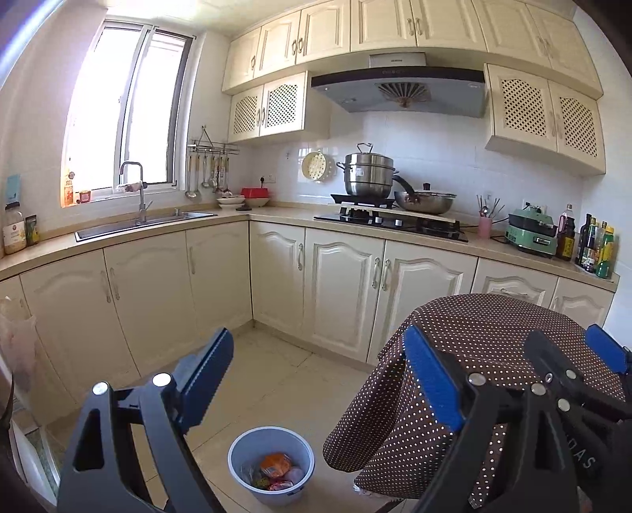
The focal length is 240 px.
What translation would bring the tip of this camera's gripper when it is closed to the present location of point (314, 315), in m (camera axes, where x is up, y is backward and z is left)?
(-0.244, -1.163, 0.018)

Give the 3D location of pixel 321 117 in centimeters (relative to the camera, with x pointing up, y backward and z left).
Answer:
(99.6, -144.2, -2.3)

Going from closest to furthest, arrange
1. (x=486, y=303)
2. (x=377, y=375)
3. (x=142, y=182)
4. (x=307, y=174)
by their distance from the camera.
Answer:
(x=377, y=375), (x=486, y=303), (x=142, y=182), (x=307, y=174)

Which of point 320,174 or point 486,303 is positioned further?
point 320,174

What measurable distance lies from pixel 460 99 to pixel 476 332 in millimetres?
1193

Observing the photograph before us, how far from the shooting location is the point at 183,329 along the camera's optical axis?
1.096 meters

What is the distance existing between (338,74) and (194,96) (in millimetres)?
1097

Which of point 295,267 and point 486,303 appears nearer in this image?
point 486,303

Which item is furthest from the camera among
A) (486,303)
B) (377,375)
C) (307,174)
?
(307,174)

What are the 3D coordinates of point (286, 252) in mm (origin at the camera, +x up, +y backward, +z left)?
(59, -1287, 165)

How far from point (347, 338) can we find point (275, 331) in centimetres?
52.2

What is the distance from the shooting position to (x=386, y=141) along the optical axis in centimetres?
138.0

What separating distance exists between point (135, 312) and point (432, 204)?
144.0 cm

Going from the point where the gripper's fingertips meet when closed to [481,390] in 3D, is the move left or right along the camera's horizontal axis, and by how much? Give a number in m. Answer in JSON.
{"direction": "right", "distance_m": 0.060}

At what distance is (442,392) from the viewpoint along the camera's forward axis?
7.5 centimetres

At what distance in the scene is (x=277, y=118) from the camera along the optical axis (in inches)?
55.21

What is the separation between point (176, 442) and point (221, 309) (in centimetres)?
138.1

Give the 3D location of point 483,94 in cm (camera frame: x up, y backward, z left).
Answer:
(79.5, -72.9, -77.9)

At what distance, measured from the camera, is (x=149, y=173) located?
1.313 meters

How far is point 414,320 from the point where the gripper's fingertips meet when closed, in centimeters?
39.2

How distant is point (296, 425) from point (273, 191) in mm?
1696

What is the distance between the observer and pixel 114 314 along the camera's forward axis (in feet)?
2.445

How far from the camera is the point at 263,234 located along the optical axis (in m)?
1.341

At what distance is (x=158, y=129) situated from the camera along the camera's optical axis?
1.266m

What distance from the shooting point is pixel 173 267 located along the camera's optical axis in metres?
0.998

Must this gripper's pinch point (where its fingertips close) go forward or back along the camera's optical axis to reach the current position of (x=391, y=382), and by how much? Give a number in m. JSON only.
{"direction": "forward", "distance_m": 0.258}

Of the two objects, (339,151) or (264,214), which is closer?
(264,214)
